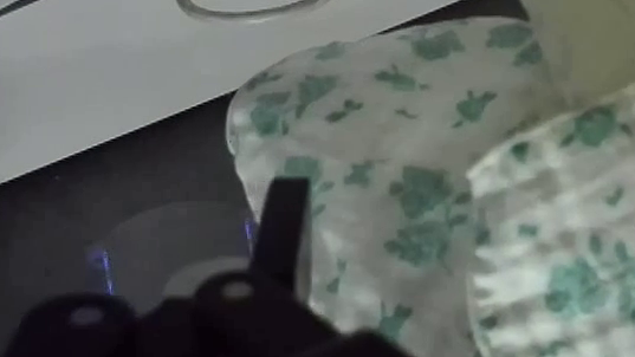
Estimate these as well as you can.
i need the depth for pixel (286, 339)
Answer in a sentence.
Pixel (286, 339) sits about 107 mm away.
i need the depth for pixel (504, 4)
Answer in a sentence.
Pixel (504, 4) sits about 667 mm away.
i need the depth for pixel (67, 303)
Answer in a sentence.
Pixel (67, 303) sits about 112 mm away.
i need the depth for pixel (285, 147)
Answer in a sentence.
Pixel (285, 147) sits about 228 mm away.
